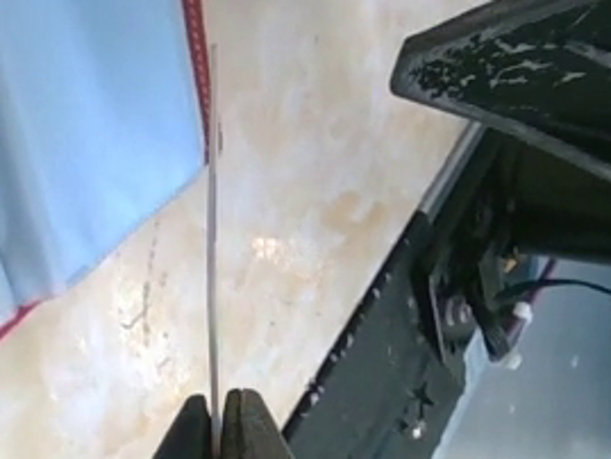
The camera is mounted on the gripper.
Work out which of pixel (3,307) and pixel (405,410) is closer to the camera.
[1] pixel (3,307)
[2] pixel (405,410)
[1]
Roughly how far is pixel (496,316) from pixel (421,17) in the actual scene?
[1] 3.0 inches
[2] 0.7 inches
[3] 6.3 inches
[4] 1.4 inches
[3]
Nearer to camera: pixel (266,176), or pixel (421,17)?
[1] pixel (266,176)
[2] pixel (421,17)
[1]
